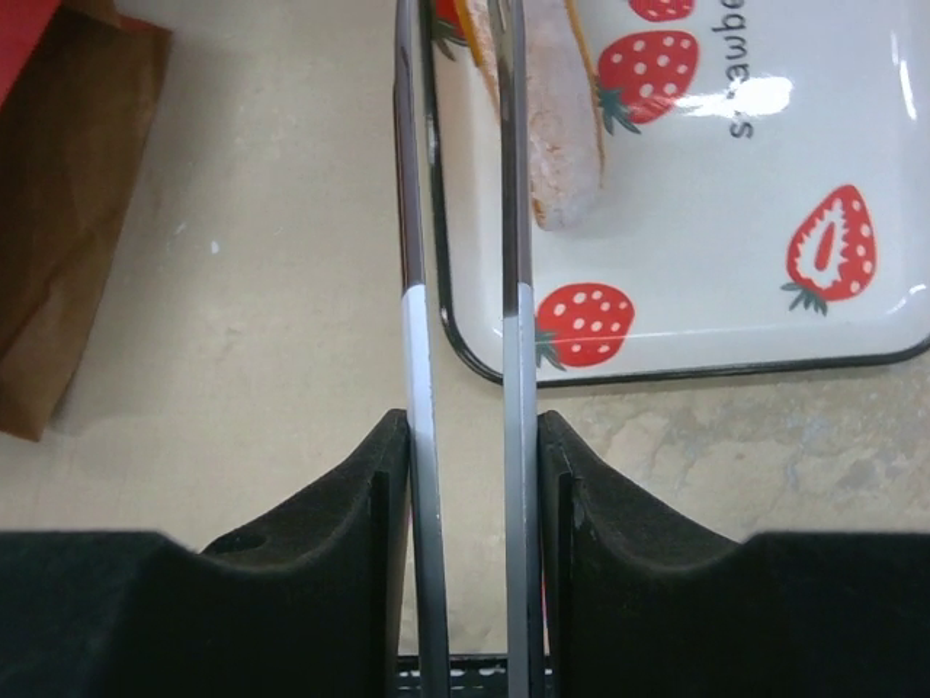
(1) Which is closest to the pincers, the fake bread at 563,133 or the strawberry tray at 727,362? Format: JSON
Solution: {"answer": "fake bread"}
